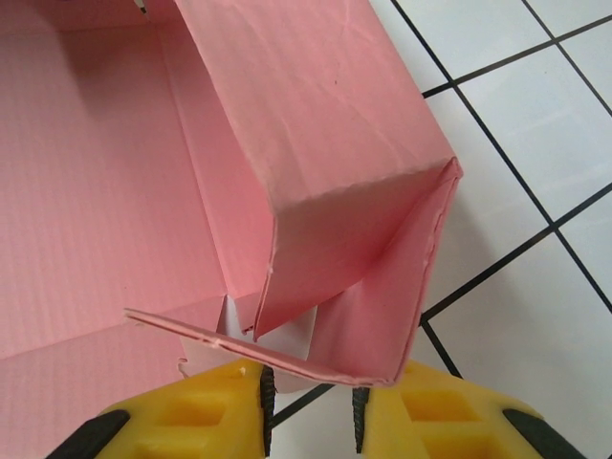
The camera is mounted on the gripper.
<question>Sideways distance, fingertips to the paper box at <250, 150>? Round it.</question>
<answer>left: 1cm</answer>
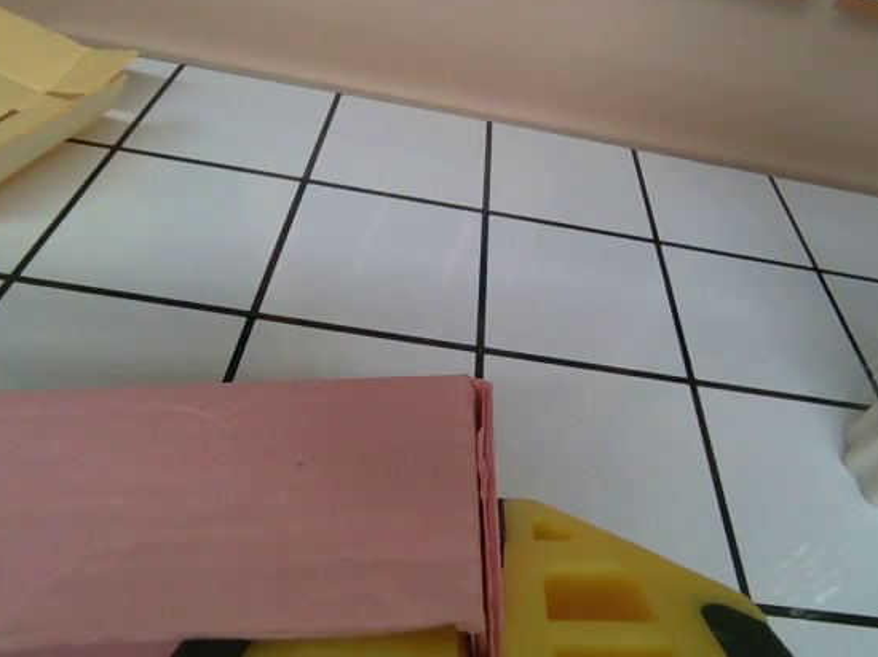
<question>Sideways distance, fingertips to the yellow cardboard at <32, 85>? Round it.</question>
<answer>left: 24cm</answer>
